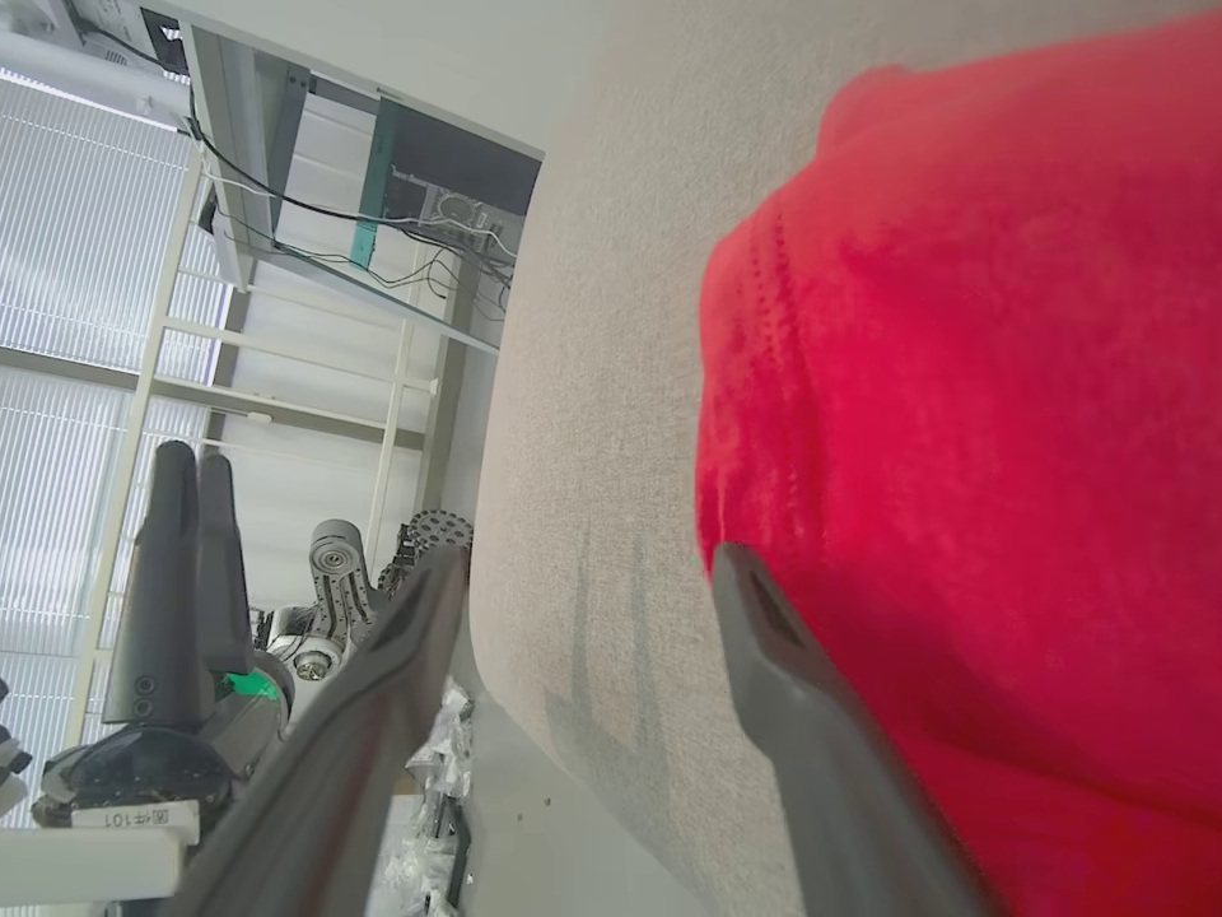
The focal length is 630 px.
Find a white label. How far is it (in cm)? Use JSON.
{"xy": [171, 817], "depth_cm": 15.7}
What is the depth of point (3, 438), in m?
2.013
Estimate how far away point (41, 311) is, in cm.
202.8
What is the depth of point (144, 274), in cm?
212.3
